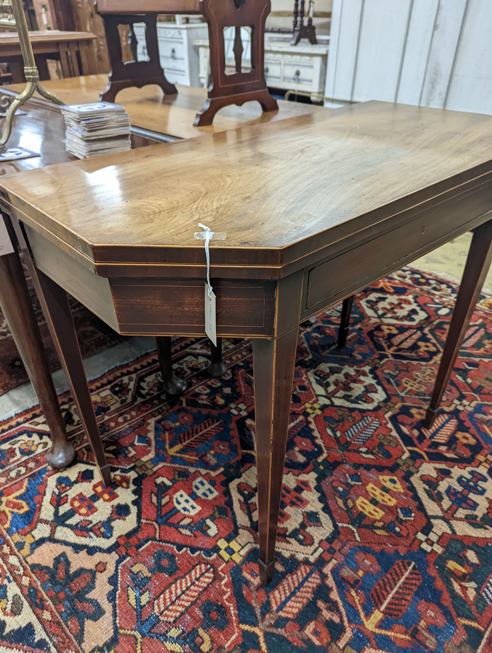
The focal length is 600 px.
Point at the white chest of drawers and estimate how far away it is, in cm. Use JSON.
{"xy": [283, 66], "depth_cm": 391.3}
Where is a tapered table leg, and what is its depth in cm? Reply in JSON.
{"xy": [270, 435], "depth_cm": 128.9}
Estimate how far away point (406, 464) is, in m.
1.826
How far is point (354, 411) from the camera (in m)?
2.023
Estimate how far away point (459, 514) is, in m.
1.679
